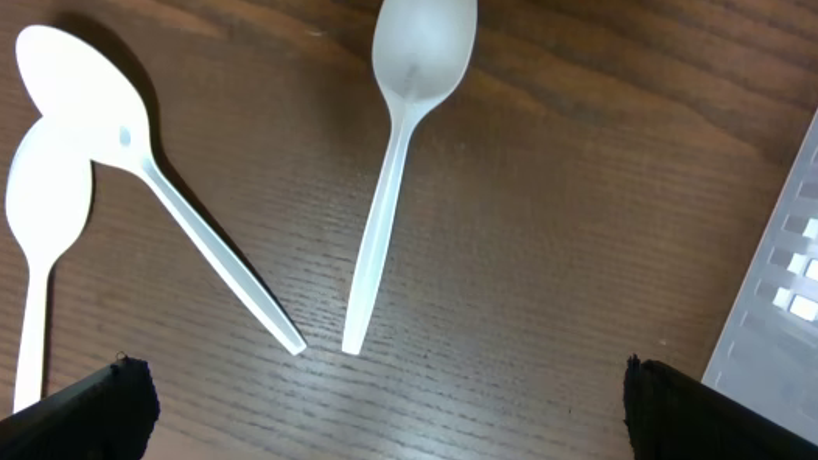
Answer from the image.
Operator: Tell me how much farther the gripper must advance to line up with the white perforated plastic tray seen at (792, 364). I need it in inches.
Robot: roughly 2.5 in
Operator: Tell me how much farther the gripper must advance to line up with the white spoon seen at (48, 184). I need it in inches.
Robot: roughly 5.0 in
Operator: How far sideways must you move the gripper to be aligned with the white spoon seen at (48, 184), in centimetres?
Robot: left 14.3 cm
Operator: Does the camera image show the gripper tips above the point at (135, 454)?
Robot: yes
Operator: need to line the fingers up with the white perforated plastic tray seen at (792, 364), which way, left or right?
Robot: right
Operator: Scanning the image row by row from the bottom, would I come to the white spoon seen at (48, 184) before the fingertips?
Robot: no
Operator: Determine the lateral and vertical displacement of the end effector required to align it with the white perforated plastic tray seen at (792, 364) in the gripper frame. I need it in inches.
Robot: right 5.7 in, down 2.1 in
